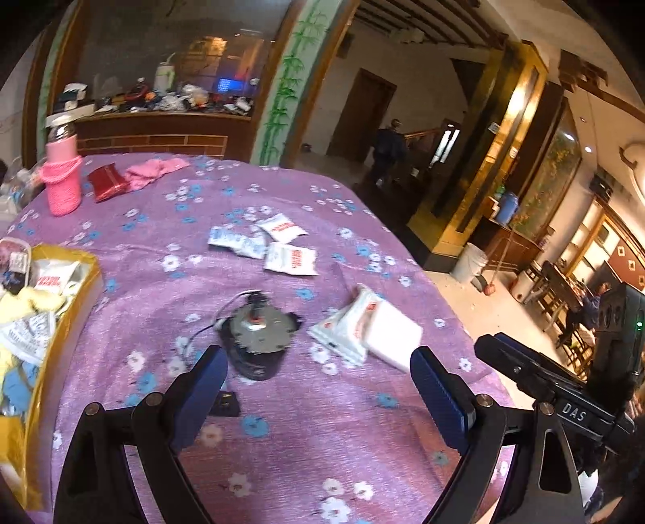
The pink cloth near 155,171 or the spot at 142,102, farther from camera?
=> the spot at 142,102
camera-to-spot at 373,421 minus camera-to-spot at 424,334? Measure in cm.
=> -13 centimeters
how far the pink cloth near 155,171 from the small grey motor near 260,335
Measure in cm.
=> 48 centimeters
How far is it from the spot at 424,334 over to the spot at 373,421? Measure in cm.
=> 18 centimeters
